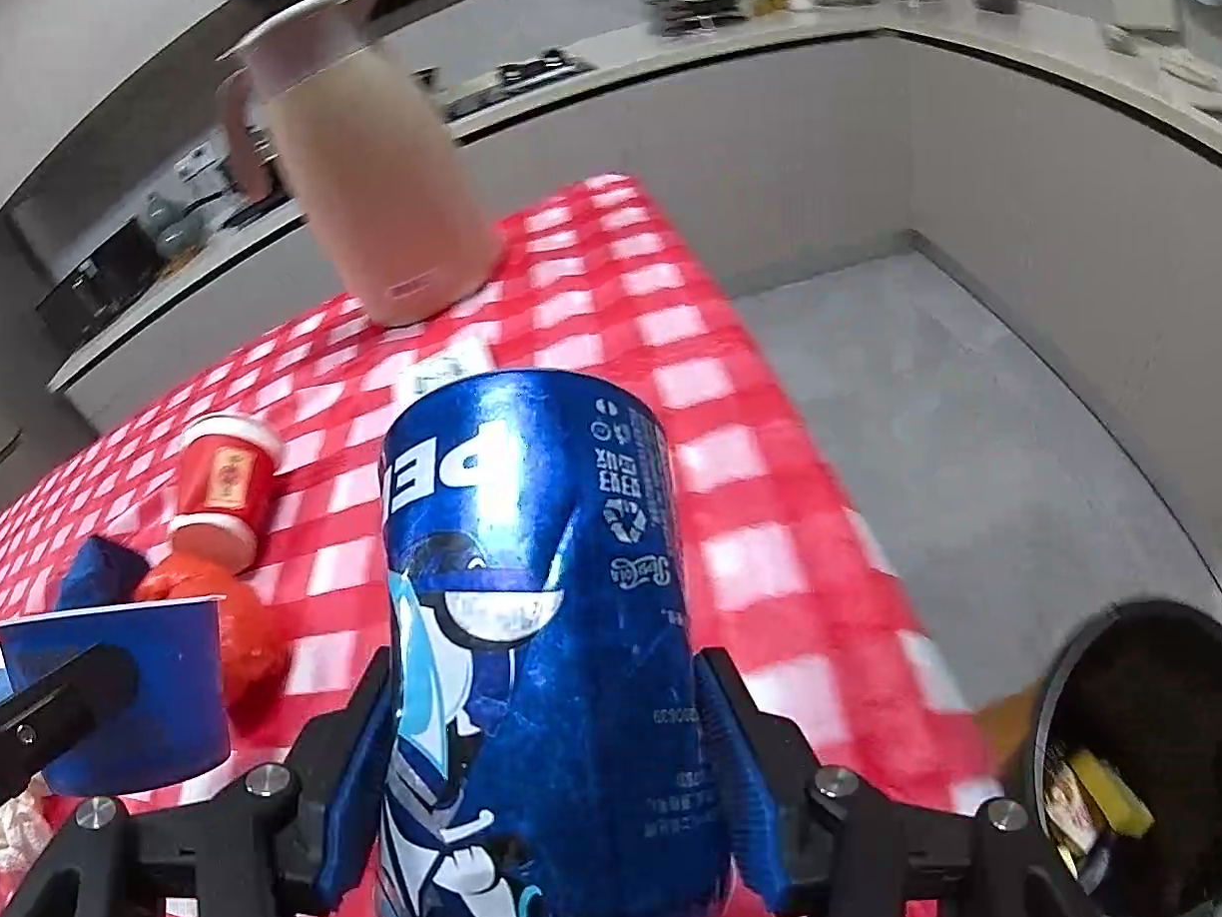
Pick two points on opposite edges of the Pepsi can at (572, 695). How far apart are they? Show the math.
Physical span ≈ 5.1 cm
Edge pixels: (394, 694), (694, 697)
Span in pixels = √((694 − 394)² + (697 − 694)²) = 300 px
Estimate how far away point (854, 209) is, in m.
1.574
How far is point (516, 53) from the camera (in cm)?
164.9
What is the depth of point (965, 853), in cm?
6.2
